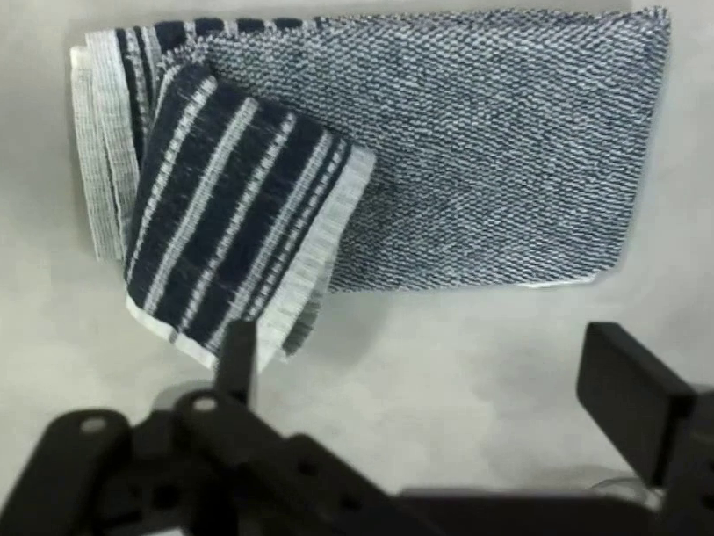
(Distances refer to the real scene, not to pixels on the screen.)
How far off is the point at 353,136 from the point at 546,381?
0.793ft

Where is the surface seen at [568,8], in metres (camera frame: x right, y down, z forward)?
(0.112, -0.139, 0.357)

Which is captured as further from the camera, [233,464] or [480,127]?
[480,127]

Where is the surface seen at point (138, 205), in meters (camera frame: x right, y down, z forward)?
(-0.108, -0.031, 0.310)

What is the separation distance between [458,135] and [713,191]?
0.183 m

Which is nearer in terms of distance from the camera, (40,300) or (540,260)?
(40,300)

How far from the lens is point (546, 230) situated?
39.8 centimetres

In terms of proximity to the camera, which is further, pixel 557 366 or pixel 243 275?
pixel 557 366

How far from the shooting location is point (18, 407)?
1.298 ft

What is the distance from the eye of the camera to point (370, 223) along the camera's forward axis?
37.4 cm

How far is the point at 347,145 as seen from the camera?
31.8cm

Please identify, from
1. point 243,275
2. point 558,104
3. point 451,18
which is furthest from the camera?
point 558,104

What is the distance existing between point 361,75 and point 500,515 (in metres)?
0.277

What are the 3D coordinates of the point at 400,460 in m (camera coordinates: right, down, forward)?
(0.031, 0.143, 0.481)

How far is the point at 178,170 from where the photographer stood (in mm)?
297

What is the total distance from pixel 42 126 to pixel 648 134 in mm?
336

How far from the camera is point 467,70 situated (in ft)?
1.139

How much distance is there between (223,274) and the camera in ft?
1.008

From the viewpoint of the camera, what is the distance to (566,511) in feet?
0.314

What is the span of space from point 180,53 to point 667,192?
1.008 feet

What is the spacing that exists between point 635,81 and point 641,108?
0.017 metres

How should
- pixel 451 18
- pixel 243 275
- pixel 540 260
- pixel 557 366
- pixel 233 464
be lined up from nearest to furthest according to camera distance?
1. pixel 233 464
2. pixel 243 275
3. pixel 451 18
4. pixel 540 260
5. pixel 557 366

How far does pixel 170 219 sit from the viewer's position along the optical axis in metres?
0.305
